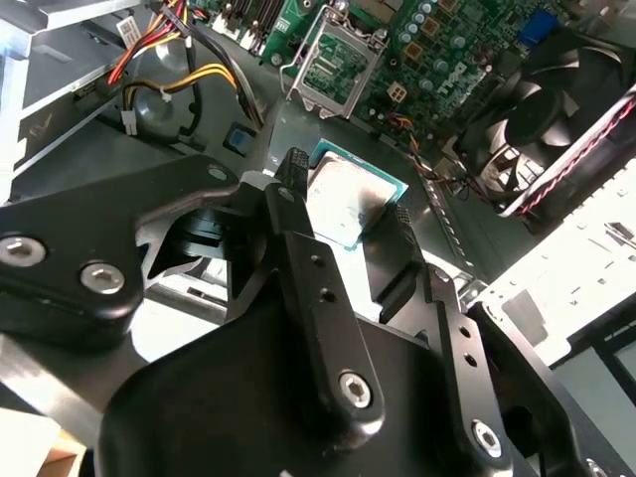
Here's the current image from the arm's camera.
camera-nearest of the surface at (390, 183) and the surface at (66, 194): surface at (66, 194)
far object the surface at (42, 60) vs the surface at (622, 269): surface at (622, 269)
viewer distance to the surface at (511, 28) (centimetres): 28
